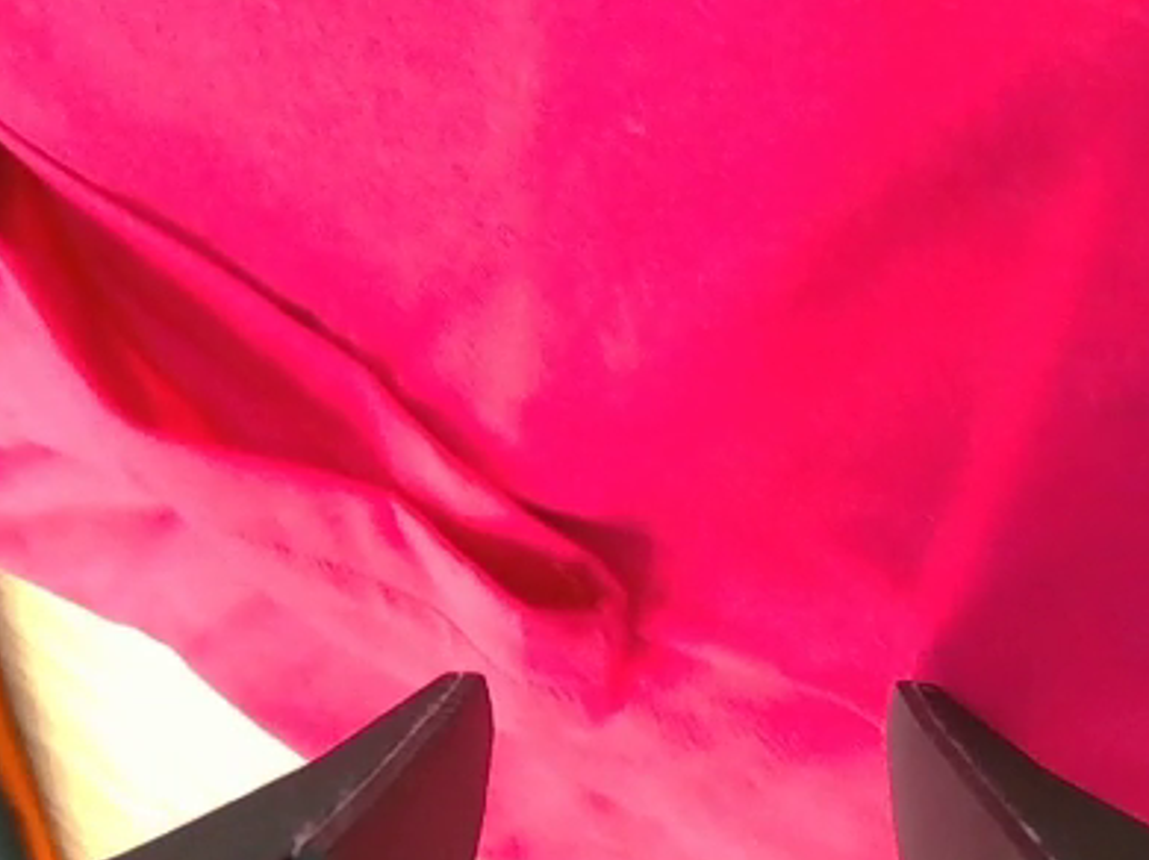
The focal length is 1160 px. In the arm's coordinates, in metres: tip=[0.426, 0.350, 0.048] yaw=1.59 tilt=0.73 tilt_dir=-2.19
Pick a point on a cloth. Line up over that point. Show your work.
Cloth: pixel (702, 298)
Spot straight below the gripper: (761, 641)
Gap right in the picture: about -0.008 m
Gap up in the picture: about 0.048 m
Picture right, in the arm's axes = (cos(yaw), sin(yaw)) = (cos(1.59), sin(1.59)) = (-0.019, 1.000)
Picture up, in the arm's axes = (-sin(yaw), cos(yaw)) = (-1.000, -0.019)
Move = gap right * picture right + gap up * picture up = -0.008 * (-0.019, 1.000) + 0.048 * (-1.000, -0.019) = (-0.048, -0.009) m
Target = tip + move = (0.426, 0.350) + (-0.048, -0.009) = (0.378, 0.341) m
Length of the move = sqrt((-0.048)^2 + (-0.009)^2) = 0.049 m
Lined up before the move (within 0.02 m)? 0.049 >= 0.02, so no
